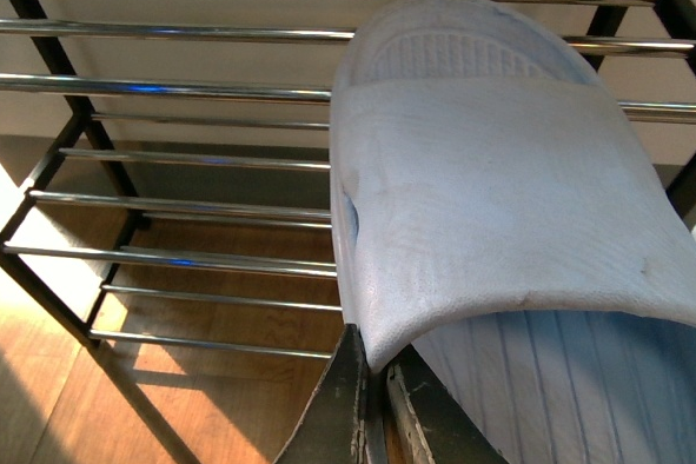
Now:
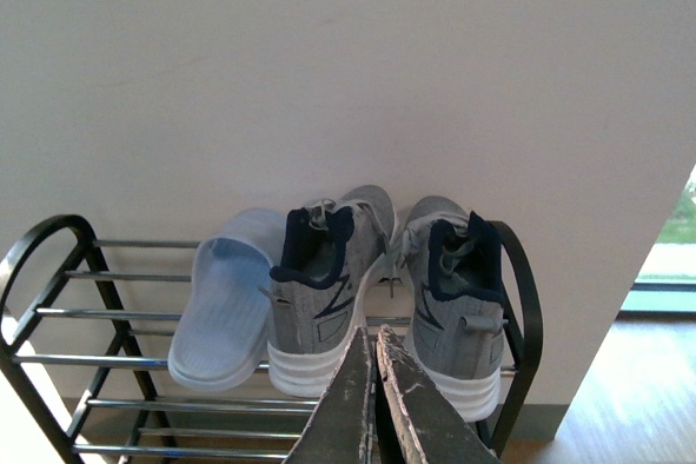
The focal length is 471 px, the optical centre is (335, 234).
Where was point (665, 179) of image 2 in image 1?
out of view
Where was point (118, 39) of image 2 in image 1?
out of view
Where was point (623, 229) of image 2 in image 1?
out of view
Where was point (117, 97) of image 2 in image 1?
out of view
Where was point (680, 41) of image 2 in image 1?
out of view
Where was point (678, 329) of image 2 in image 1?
out of view
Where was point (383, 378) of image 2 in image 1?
on the gripper
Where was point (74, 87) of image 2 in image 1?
out of view
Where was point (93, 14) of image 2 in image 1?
out of view
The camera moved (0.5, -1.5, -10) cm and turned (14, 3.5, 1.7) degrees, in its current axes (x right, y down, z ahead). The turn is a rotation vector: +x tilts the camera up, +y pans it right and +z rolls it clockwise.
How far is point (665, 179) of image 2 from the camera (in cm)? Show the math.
Match in image 1: out of view, so can't triangulate
Depth ≈ 52.7 cm
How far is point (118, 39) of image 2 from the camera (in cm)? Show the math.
Match in image 1: out of view, so can't triangulate
Depth ≈ 46.2 cm
